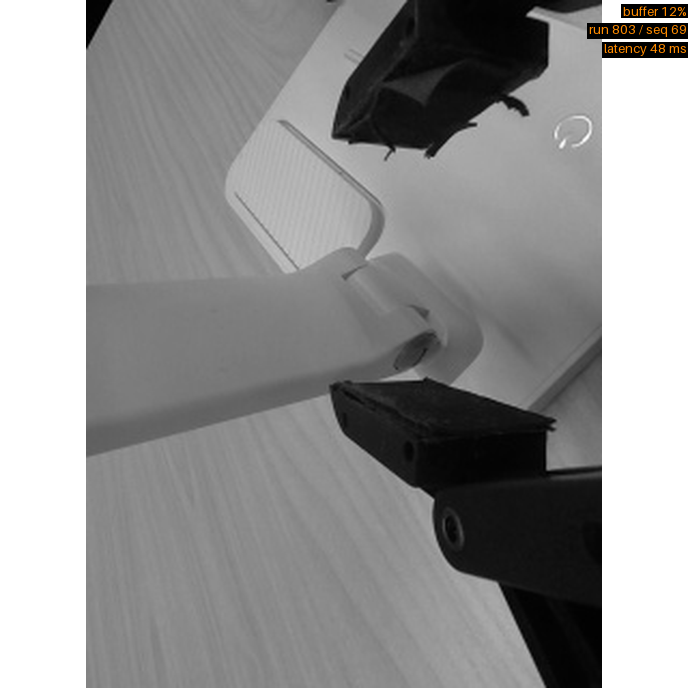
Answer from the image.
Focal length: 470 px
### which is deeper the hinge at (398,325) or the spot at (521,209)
the spot at (521,209)

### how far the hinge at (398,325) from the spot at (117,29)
425 millimetres

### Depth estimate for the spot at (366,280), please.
124 millimetres

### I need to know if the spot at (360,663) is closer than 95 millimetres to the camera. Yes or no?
no

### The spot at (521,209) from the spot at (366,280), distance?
52 millimetres

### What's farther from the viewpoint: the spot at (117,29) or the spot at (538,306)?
the spot at (117,29)

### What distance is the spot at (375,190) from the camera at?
164 millimetres

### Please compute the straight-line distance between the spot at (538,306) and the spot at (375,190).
71 millimetres

